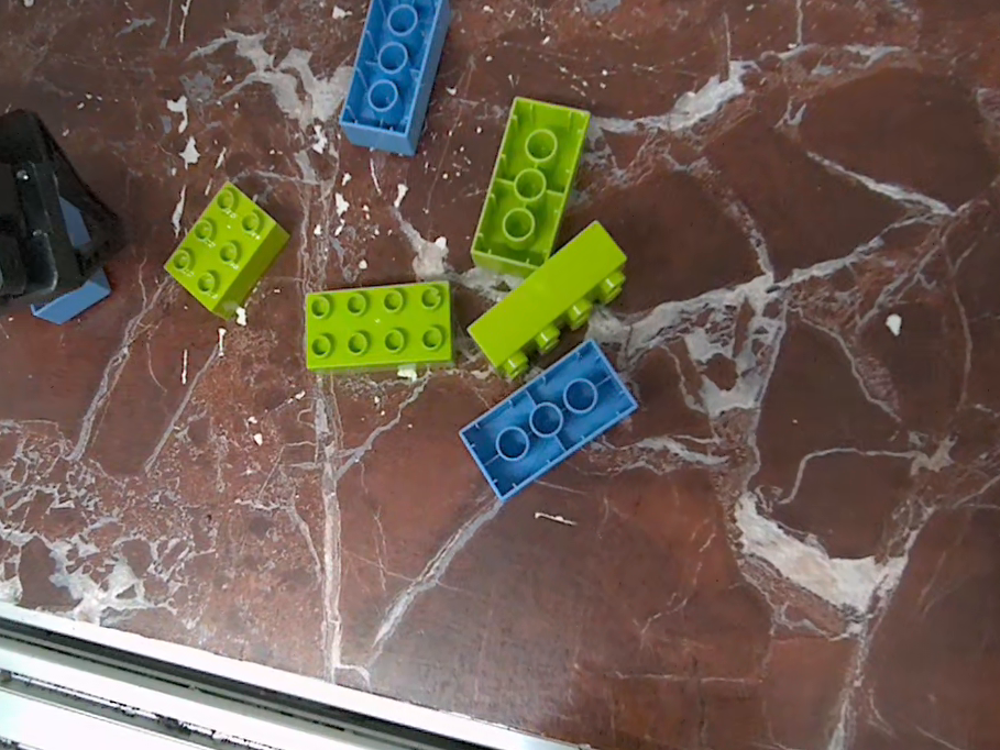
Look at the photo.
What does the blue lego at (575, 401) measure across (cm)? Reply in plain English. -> Width-wise, the blue lego at (575, 401) comes in at 3.2 cm.
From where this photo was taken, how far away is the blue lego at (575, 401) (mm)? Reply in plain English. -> The blue lego at (575, 401) is at a depth of 301 mm.
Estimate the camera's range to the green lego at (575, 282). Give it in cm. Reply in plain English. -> Measured from the camera, the green lego at (575, 282) is 29.0 cm away.
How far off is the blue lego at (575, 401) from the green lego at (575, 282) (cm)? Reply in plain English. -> The Euclidean distance from the green lego at (575, 282) to the blue lego at (575, 401) measures 4.5 cm.
